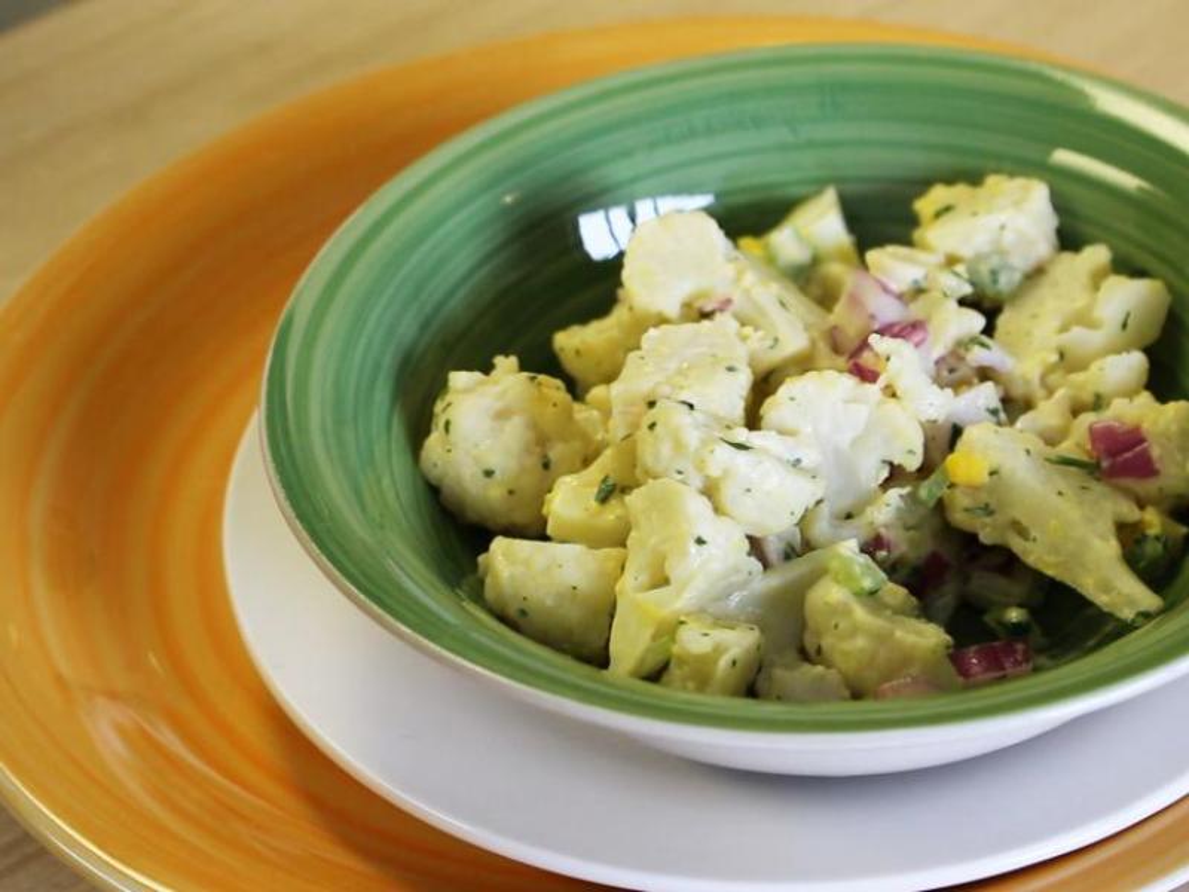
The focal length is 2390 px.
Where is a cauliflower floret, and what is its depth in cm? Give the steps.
Location: (1050, 518)
Edge pixels: (959, 442), (1160, 608)
Size in the image = sqrt((1160 - 959)^2 + (608 - 442)^2) = 261 px
Actual size ≈ 4.1 cm
Distance = focal length * actual size / size in the image = 2390 * 4.1 / 261 = 37.5 cm
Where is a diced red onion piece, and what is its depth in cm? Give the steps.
Location: (992, 660)
Edge pixels: (953, 665), (1030, 656)
Size in the image = sqrt((1030 - 953)^2 + (665 - 656)^2) = 78 px
Actual size ≈ 1.2 cm
Distance = focal length * actual size / size in the image = 2390 * 1.2 / 78 = 36.8 cm
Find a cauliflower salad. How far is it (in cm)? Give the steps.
Location: (831, 454)
Edge pixels: (445, 501), (1188, 412)
Size in the image = sqrt((1188 - 445)^2 + (501 - 412)^2) = 748 px
Actual size ≈ 11.9 cm
Distance = focal length * actual size / size in the image = 2390 * 11.9 / 748 = 38.0 cm
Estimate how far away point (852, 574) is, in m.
0.356
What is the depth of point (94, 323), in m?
0.439
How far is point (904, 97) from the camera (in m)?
0.443
